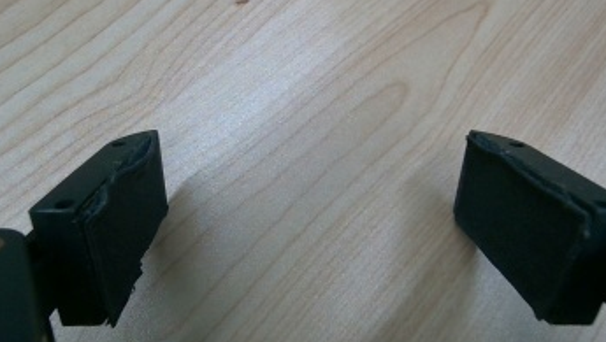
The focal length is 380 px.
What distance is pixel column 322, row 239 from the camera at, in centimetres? 10.0 centimetres
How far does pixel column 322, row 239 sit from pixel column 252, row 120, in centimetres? 4.1 centimetres
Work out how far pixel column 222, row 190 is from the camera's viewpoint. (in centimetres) 10.4 centimetres
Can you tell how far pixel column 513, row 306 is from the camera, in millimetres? 95 millimetres
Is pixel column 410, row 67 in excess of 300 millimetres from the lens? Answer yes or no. No
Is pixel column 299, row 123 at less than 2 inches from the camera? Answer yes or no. No
